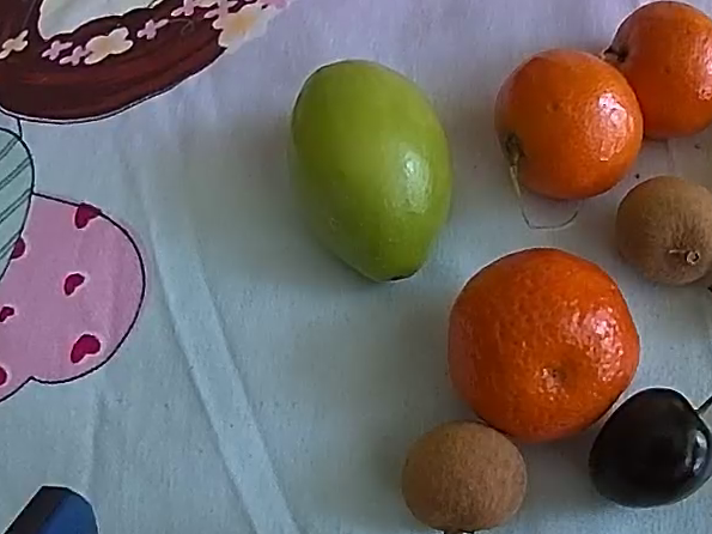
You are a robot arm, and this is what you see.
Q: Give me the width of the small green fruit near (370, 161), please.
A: roughly 1.4 in
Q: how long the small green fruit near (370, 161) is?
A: roughly 2.0 in
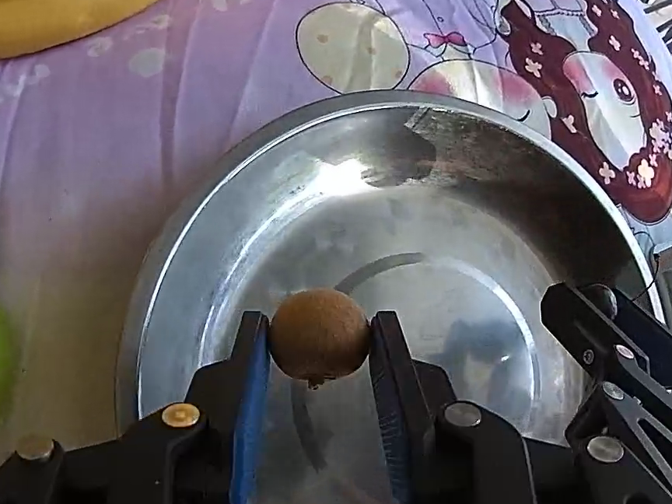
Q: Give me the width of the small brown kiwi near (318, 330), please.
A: roughly 1.0 in
